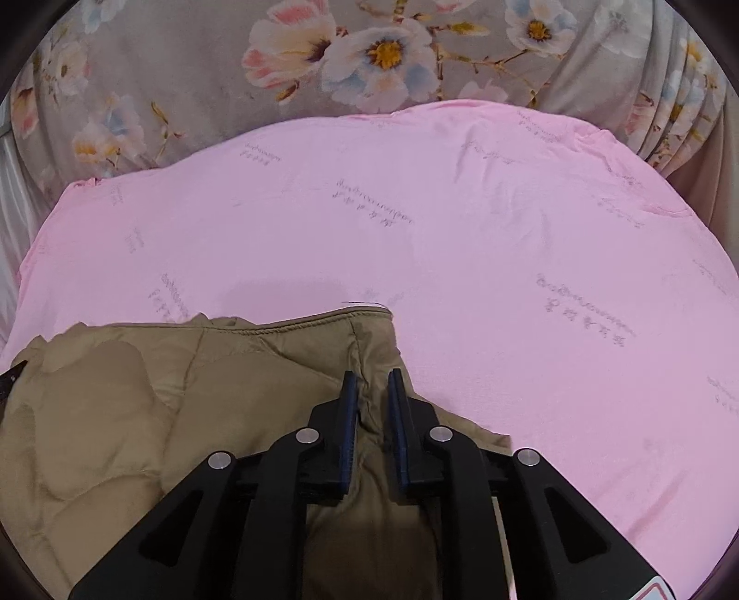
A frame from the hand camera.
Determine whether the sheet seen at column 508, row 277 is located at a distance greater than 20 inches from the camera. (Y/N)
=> N
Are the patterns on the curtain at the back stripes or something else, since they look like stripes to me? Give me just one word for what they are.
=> Flowers
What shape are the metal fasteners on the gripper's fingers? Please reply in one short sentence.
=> They are round.
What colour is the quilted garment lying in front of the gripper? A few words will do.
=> Olive or khaki brown
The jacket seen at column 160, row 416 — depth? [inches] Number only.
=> 5.4
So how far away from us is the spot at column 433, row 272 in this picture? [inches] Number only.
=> 8.3
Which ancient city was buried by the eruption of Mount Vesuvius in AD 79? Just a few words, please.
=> The Roman city of Pompeii
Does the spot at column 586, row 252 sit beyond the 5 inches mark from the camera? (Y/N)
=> Y
